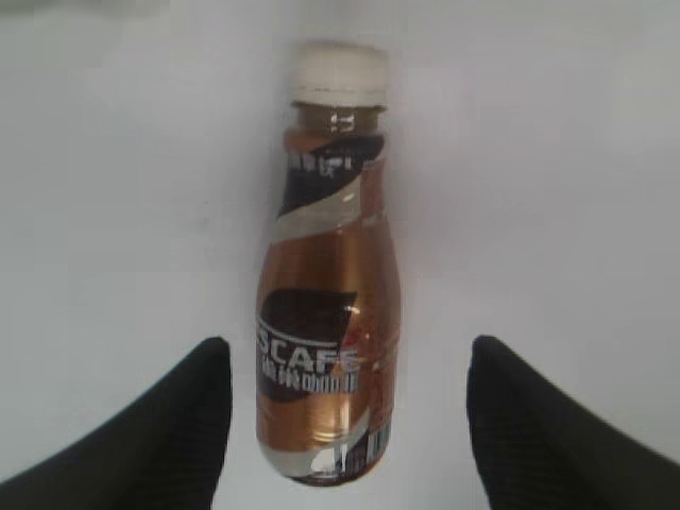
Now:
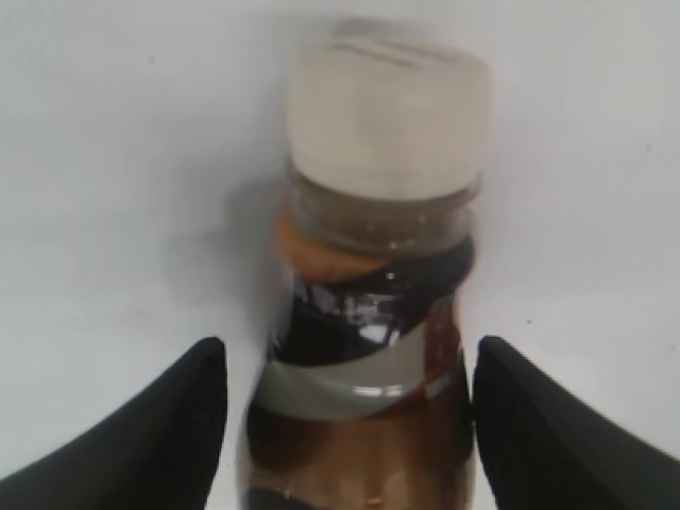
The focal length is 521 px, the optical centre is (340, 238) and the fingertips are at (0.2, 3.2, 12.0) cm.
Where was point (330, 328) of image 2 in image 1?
[311, 179]
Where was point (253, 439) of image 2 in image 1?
[267, 268]
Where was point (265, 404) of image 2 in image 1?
[274, 239]
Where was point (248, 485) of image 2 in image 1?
[263, 297]
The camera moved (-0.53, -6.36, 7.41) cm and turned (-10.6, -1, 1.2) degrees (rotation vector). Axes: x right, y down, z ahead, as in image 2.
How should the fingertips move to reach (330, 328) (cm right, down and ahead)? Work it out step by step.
In image 1: (311, 179)
Lens distortion: small
Without the rotation = (311, 179) rotated by (10.6, 1, -1.2) degrees = (317, 79)
Disparity in y = 79 − 328 = -249 px
Pixels from centre = 79 − 238 = -159 px
Depth = (focal length × move down − pixels from centre × move ahead) / disparity = (521 × (-6.36) − (-159) × 7.41) / (-249) = (-3313.56 − (-1178.19)) / (-249) = -2135.37 / (-249) = 8.6 cm
Right of the camera = (x − centre x) × depth / focal length = (330 − 340) × 8.6 / 521 = -0.2 cm
Down from the camera = (y − centre y) × depth / focal length = (328 − 238) × 8.6 / 521 = 1.5 cm
Offset = (right, down, depth) − fingertips = (-0.2, 1.5, 8.6) − (0.2, 3.2, 12.0) = (-0.4, -1.7, -3.4) cm
Between the fingers? no
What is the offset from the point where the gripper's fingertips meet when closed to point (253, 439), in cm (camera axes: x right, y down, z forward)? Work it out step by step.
In image 1: (267, 268)
Lens distortion: small
Without the rotation = (267, 268) rotated by (10.6, 1, -1.2) degrees = (275, 173)
Disparity in y = 173 − 439 = -266 px
Pixels from centre = 173 − 238 = -65 px
Depth = (focal length × move down − pixels from centre × move ahead) / disparity = (521 × (-6.36) − (-65) × 7.41) / (-266) = (-3313.56 − (-481.65)) / (-266) = -2831.91 / (-266) = 10.6 cm
Right of the camera = (x − centre x) × depth / focal length = (253 − 340) × 10.6 / 521 = -1.8 cm
Down from the camera = (y − centre y) × depth / focal length = (439 − 238) × 10.6 / 521 = 4.1 cm
Offset = (right, down, depth) − fingertips = (-1.8, 4.1, 10.6) − (0.2, 3.2, 12.0) = (-2.0, 0.9, -1.4) cm
Between the fingers? yes
